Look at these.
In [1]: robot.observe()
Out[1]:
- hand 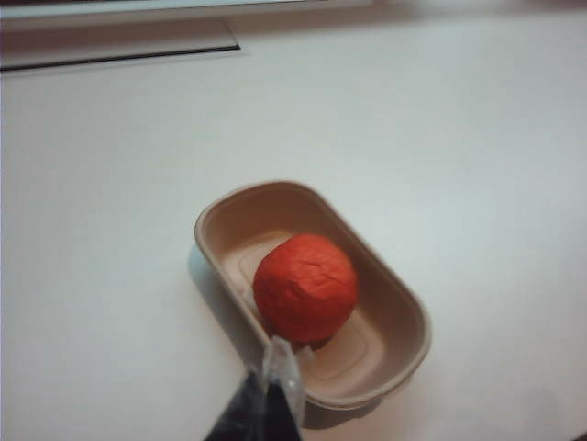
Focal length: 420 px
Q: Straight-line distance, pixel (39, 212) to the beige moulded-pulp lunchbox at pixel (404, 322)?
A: 32.0 cm
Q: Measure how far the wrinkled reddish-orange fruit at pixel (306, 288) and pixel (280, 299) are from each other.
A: 2.1 cm
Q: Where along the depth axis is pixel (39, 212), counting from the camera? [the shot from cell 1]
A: 36.7 cm
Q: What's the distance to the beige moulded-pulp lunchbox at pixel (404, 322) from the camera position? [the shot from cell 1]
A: 29.7 cm
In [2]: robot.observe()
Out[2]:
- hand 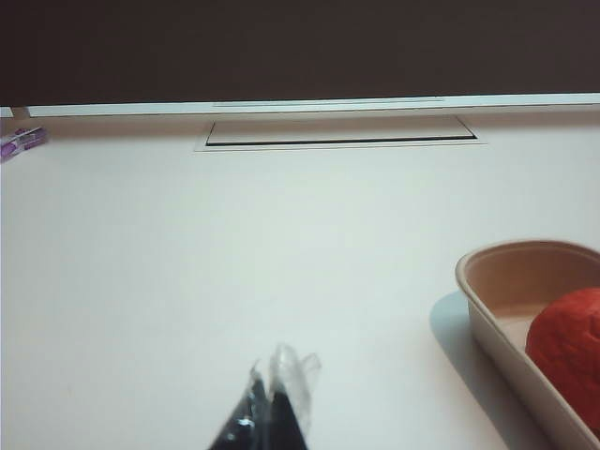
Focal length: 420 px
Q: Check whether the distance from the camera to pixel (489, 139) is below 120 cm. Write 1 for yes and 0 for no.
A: 1
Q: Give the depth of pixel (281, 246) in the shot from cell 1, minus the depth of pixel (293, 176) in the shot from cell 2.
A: -21.1 cm
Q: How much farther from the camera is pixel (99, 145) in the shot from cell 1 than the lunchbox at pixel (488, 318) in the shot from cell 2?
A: 19.0 cm
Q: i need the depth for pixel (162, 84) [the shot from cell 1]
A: 51.6 cm
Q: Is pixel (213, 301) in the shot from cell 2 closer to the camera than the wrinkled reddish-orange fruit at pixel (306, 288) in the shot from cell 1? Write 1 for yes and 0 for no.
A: 0
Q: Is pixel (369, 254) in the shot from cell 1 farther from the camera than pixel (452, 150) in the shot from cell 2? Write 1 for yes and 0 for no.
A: 0
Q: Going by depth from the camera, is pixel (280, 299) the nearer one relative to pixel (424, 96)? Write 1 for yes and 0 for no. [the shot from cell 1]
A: 1
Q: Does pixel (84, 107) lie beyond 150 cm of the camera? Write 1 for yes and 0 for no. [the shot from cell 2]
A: 0
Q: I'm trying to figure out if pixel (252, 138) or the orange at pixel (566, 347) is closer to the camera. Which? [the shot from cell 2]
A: the orange at pixel (566, 347)
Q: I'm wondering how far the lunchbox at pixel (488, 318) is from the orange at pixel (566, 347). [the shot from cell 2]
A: 4.0 cm
